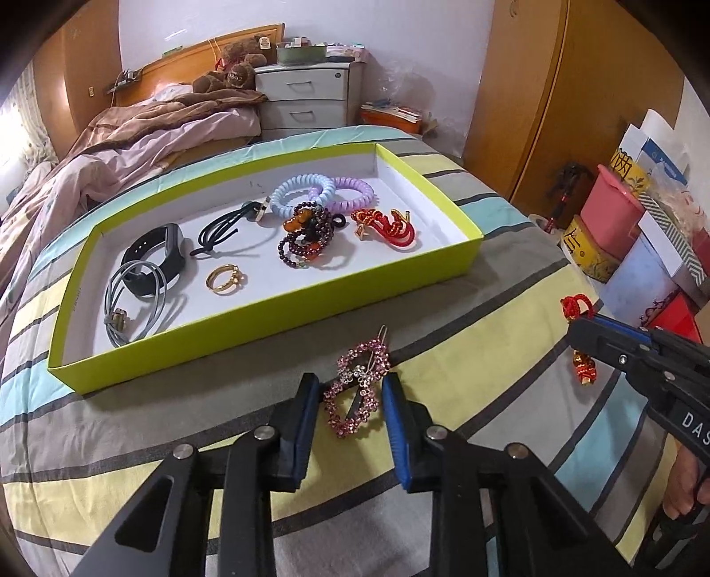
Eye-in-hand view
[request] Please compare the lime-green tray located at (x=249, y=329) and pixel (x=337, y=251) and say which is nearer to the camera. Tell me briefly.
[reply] the lime-green tray located at (x=249, y=329)
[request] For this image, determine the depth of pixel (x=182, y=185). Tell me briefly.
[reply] Close to 182 mm.
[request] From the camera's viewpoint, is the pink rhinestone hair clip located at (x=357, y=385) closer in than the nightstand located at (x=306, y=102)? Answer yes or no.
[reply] yes
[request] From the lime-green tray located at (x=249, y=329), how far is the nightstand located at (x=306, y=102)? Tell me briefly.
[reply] 1149 mm or so.
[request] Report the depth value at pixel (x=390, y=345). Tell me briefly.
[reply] 142 mm, roughly.
